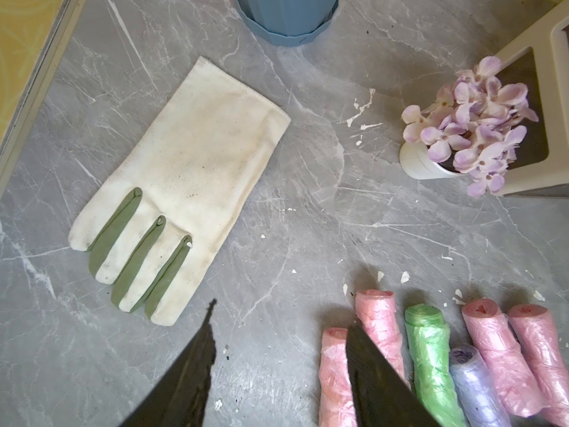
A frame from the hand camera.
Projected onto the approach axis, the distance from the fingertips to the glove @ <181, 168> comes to 8 inches.
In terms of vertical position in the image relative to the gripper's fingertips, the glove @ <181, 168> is further up.
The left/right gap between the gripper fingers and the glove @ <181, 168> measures 4 inches left.
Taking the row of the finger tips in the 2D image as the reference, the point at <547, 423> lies below it.
